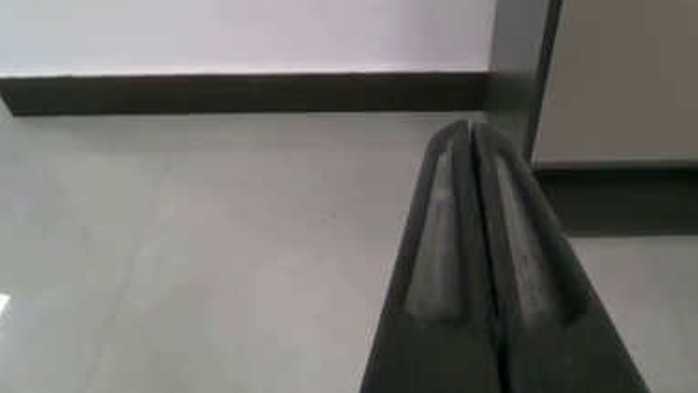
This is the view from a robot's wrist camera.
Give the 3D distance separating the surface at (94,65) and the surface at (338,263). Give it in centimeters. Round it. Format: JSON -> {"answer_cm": 43}
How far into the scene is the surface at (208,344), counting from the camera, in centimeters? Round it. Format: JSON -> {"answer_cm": 65}
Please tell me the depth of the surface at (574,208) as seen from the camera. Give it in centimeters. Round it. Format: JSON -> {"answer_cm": 72}
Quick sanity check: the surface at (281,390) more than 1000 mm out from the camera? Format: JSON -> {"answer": false}
